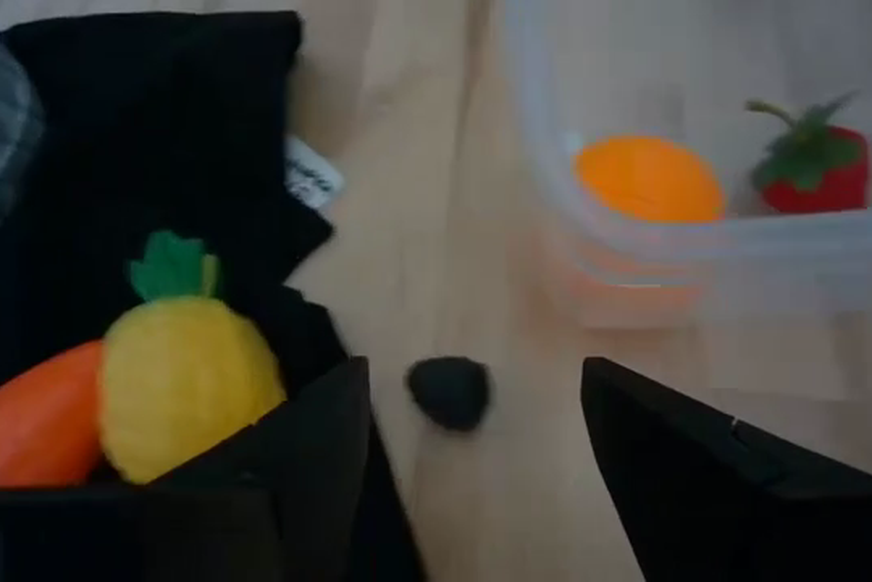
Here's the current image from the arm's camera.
<question>To put the orange carrot on the opposite side of the small red strawberry seen at 809,178 in the camera's view, should it be moved left or right?</question>
<answer>right</answer>
<question>After rotating the image 180 degrees, is the orange carrot on the left or right of the small red strawberry seen at 809,178?</question>
<answer>right</answer>
<question>Counting pixel rows from the top of the image, which of the orange carrot or the small red strawberry seen at 809,178 has the lower row index?</question>
<answer>the small red strawberry</answer>
<question>When handing tools across in bottom-to-top image order, which of the orange carrot or the small red strawberry seen at 809,178 passes over first?</question>
<answer>the orange carrot</answer>
